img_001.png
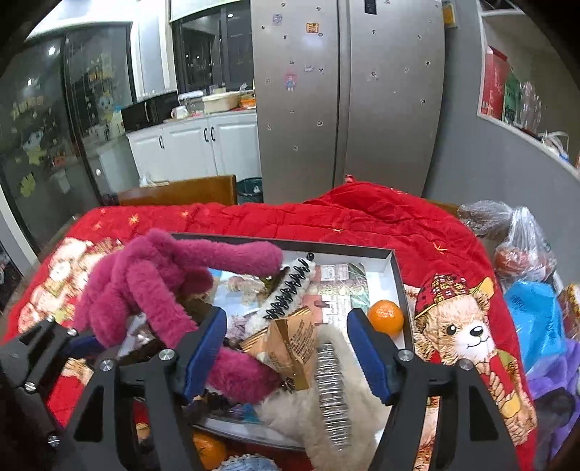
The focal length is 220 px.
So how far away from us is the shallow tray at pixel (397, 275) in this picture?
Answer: 8.7 inches
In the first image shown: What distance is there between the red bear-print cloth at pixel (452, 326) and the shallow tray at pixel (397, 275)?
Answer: 3.6 inches
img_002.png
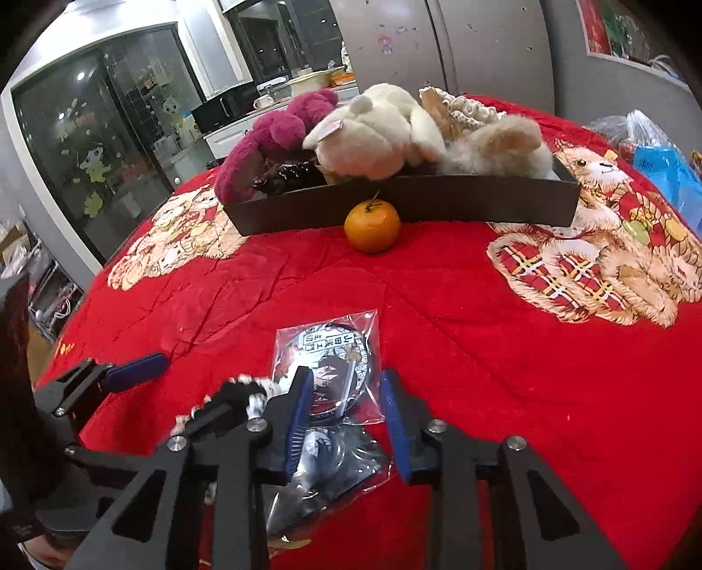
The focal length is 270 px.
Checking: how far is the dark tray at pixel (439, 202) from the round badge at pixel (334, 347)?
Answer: 5.0 inches
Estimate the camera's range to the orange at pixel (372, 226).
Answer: 6.7 inches
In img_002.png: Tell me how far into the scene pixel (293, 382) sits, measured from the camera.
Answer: 4.0 inches
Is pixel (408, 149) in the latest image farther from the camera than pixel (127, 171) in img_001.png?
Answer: no
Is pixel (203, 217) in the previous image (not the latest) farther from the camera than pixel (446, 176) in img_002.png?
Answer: yes
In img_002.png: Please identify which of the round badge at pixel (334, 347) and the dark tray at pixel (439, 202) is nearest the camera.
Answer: the round badge
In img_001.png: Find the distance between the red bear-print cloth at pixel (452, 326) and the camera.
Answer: 7.1 inches
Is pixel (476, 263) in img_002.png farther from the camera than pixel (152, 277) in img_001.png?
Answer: yes
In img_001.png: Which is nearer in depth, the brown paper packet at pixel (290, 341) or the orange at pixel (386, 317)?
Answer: the brown paper packet
